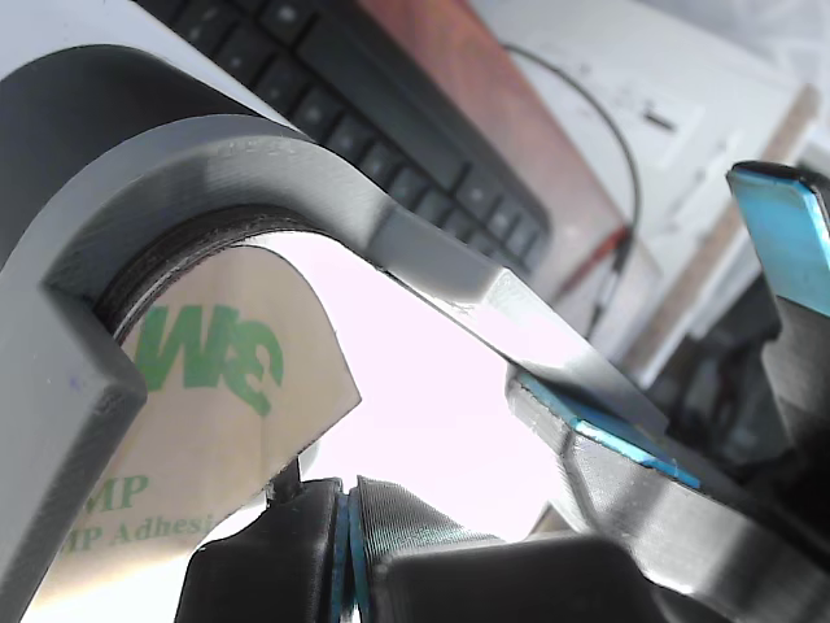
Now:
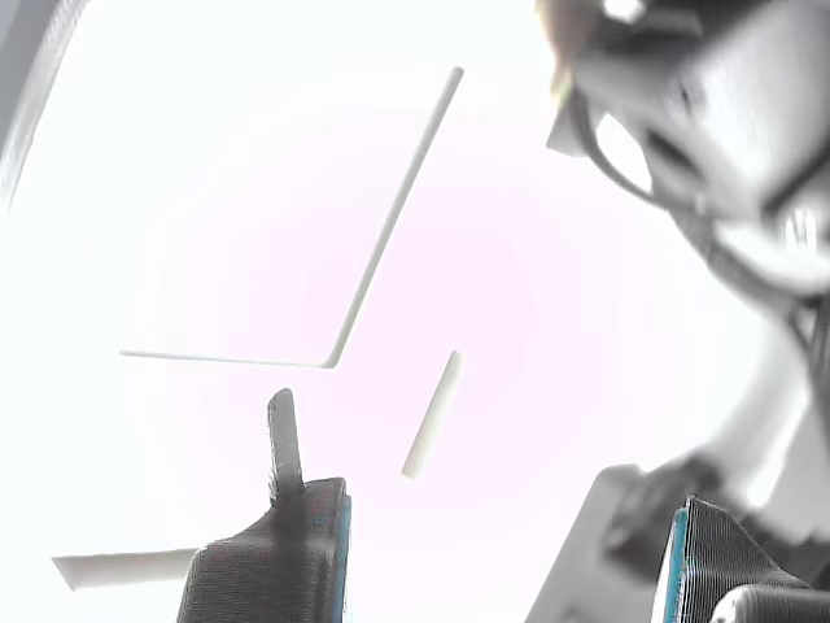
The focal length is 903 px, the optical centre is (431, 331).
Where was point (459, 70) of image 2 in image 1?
out of view
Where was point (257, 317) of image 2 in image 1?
out of view
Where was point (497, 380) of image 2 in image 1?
out of view
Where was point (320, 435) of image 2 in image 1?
out of view
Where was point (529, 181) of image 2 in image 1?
out of view
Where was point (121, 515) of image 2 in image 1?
out of view
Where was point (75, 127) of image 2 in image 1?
out of view
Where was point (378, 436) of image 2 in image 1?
out of view
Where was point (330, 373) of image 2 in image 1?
out of view
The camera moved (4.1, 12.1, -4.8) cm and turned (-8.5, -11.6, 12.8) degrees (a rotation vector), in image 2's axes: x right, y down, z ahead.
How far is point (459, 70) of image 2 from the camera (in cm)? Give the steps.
Same point in image 1: out of view, so can't triangulate
Depth ≈ 24.7 cm
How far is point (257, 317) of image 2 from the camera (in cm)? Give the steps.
Same point in image 1: out of view, so can't triangulate
Depth ≈ 23.8 cm
